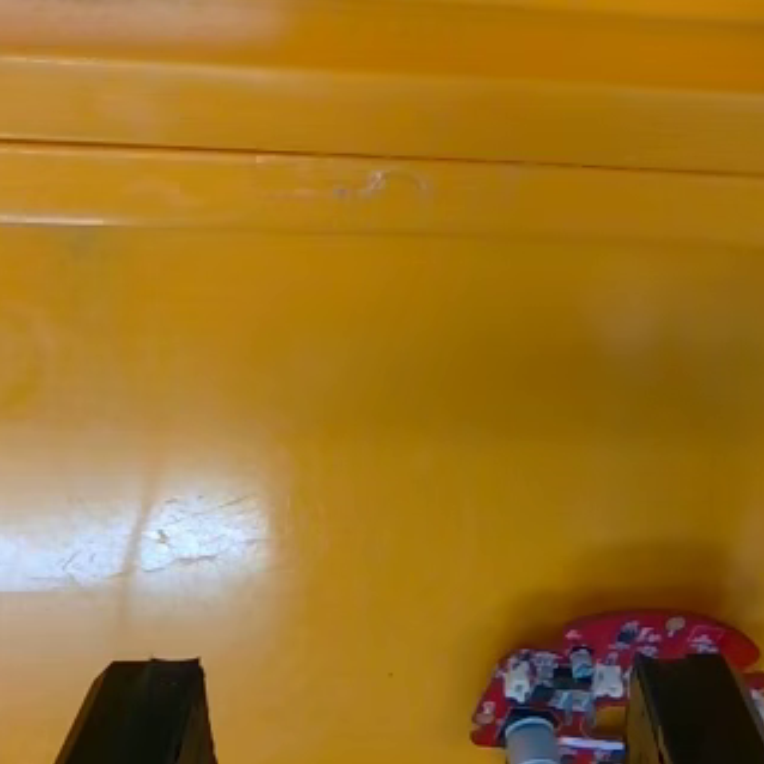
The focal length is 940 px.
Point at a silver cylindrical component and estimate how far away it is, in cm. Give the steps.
Location: (532, 753)
Edge pixels: (506, 756), (558, 750)
Size in the image = √((558 − 506)² + (756 − 750)²) = 52 px
True size ≈ 1.6 cm
Depth = focal length × true size ÷ size in the image = 940 × 1.6 ÷ 52 = 28.9 cm
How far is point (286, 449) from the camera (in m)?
0.261
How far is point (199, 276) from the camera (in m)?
0.240
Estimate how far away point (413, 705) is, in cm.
30.0
